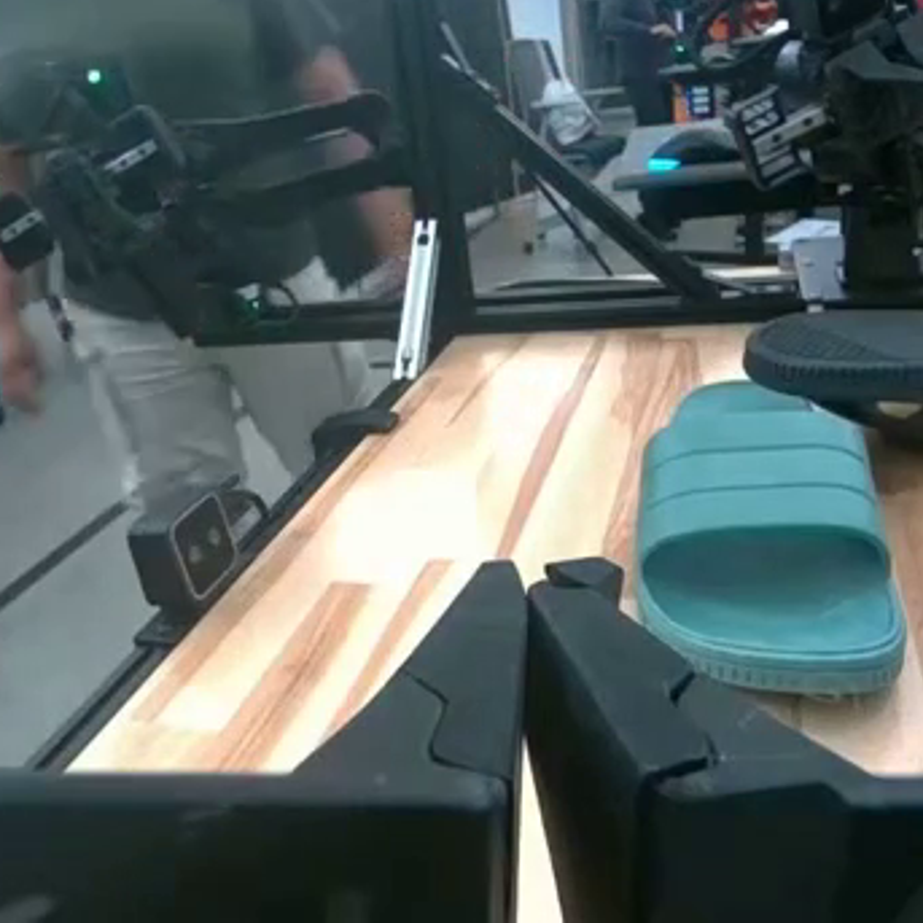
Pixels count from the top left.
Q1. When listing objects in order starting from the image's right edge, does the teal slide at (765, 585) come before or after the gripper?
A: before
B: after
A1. A

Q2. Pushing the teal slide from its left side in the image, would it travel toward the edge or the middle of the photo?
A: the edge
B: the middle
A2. A

